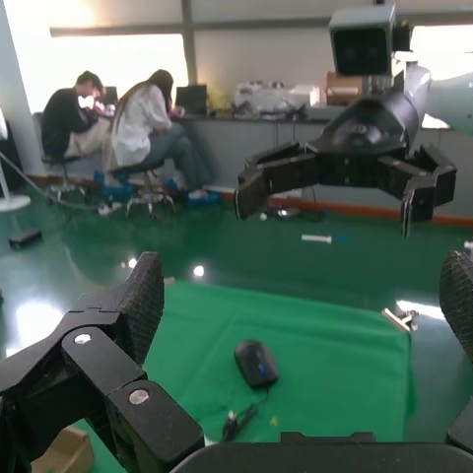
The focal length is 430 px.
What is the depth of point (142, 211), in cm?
315.0
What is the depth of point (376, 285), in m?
2.251
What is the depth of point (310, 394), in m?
0.688
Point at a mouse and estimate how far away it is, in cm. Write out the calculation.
Location: (257, 363)
Edges: (244, 340), (268, 387)
Span in the image = √((268 − 244)² + (387 − 340)²) = 53 px
True span ≈ 9.0 cm
Distance from the camera = focal length × true span ÷ span in the image = 430 × 9.0 ÷ 53 = 73.0 cm
